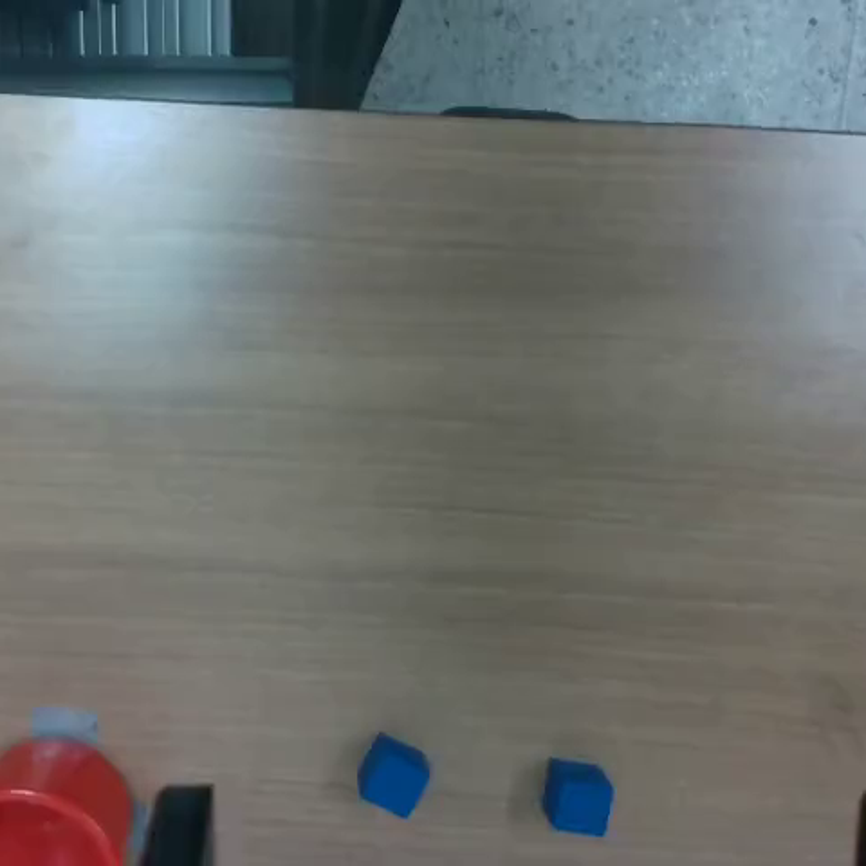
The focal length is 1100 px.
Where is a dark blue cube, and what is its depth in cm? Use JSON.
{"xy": [394, 771], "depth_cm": 52.2}
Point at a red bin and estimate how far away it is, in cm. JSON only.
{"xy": [49, 803], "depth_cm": 47.6}
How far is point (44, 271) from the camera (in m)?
0.51
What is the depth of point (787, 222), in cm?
51.0
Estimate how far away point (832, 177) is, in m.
0.51
